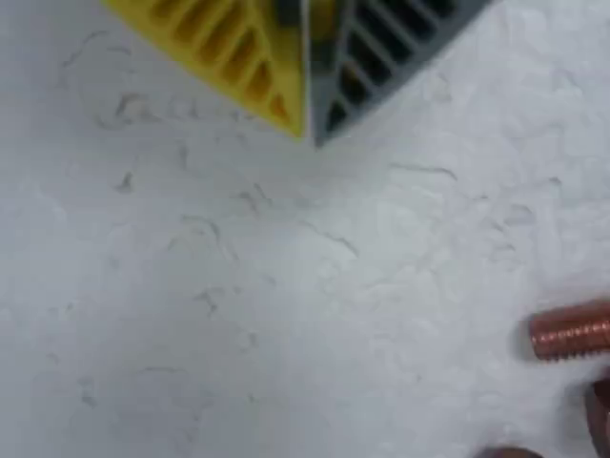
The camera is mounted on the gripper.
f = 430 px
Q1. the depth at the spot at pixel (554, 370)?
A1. 141 mm.

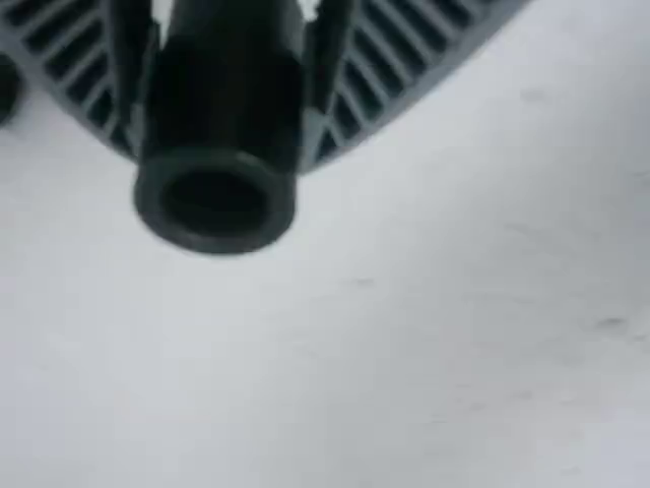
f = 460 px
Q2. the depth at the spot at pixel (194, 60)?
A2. 79 mm.

